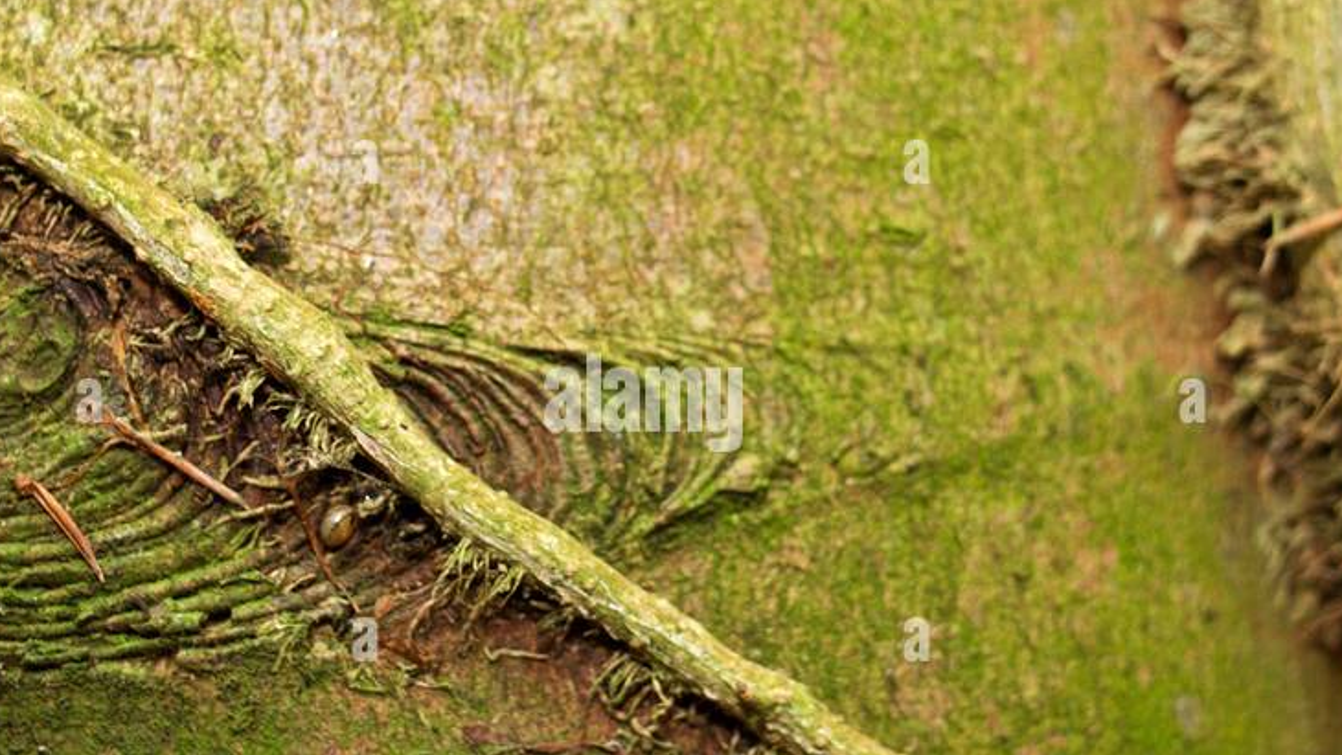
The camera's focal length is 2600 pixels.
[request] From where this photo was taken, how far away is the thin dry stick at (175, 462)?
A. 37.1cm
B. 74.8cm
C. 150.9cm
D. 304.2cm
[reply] A
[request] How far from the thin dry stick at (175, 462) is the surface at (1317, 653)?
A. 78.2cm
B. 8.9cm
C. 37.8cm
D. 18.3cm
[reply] D
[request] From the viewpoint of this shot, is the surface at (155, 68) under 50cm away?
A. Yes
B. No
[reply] A
